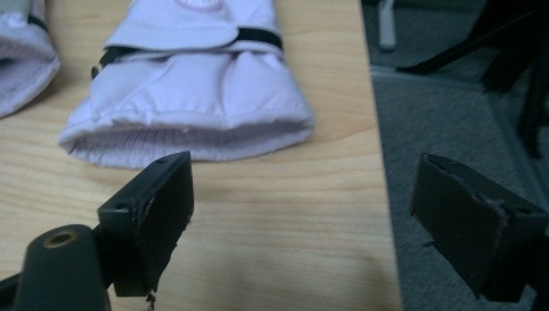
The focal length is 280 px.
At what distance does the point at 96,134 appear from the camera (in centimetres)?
12.7

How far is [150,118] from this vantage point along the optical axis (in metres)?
0.118

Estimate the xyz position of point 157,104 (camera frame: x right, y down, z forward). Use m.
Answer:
(-0.050, -0.022, 0.121)

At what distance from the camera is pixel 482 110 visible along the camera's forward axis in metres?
1.092

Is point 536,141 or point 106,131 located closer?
point 106,131

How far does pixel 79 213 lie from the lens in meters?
0.127

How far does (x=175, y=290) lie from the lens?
107 mm

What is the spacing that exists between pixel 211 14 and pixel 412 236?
0.832 metres

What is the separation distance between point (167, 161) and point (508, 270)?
0.298 ft

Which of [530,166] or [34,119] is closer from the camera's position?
[34,119]

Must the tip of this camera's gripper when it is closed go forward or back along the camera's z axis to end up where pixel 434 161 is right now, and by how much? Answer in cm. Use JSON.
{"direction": "back", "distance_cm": 2.9}

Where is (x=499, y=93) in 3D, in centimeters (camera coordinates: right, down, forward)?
(93.1, -25.3, 115.4)

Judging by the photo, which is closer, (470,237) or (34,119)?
(470,237)

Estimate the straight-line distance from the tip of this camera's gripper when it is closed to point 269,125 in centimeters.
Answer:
3.0

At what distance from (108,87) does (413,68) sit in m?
1.352

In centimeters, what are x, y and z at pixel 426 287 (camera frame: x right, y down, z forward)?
(39.2, 33.9, 71.9)

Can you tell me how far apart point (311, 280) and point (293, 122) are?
6.8cm

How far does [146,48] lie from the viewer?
0.143 m

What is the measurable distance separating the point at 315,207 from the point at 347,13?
198mm

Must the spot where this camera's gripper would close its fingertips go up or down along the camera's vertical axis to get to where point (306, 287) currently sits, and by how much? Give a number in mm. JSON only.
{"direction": "down", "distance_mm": 44}

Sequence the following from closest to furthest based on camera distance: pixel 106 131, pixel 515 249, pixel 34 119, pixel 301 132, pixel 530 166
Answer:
pixel 515 249, pixel 106 131, pixel 301 132, pixel 34 119, pixel 530 166

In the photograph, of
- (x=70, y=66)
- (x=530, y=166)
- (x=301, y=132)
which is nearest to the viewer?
(x=301, y=132)

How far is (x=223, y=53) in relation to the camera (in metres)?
0.148

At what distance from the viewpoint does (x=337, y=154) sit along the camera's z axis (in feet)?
0.486

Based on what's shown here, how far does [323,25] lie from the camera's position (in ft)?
0.772

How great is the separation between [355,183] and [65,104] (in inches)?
6.98

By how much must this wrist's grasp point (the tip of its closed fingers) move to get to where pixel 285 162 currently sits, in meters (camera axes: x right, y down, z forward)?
(-0.003, -0.003, 0.032)
